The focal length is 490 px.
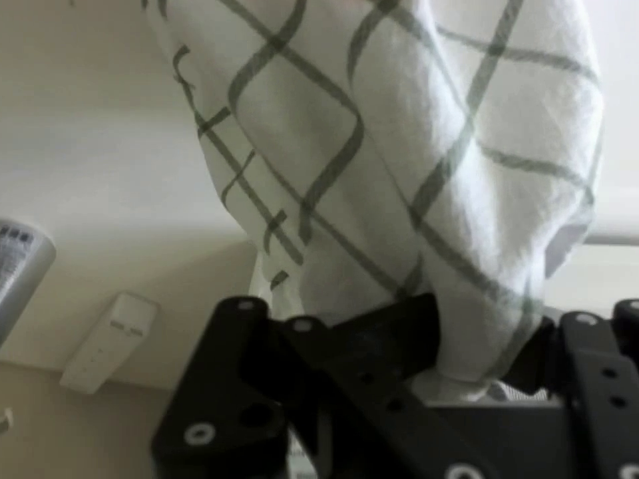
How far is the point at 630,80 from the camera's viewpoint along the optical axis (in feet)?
0.928

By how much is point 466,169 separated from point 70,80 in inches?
11.53

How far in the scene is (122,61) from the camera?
30.5 cm

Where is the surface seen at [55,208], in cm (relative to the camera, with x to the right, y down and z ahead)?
(-21.7, -2.6, 41.0)

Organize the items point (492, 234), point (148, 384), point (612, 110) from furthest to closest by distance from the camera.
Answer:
point (148, 384) → point (612, 110) → point (492, 234)

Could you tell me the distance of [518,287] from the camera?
0.118 m

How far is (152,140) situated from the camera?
348mm

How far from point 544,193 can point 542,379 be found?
0.162 feet

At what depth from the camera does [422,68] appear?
4.50 inches

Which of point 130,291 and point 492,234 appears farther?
point 130,291

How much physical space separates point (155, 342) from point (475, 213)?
0.499 m

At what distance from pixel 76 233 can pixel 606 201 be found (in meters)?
0.428

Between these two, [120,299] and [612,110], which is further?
[120,299]

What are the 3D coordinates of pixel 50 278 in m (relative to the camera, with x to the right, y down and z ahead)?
(-0.262, 0.038, 0.485)

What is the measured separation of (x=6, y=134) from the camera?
14.03 inches

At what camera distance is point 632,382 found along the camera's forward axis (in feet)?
0.285

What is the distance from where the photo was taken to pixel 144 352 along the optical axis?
0.565 metres

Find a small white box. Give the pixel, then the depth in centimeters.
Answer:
[109,342], 51.9 centimeters
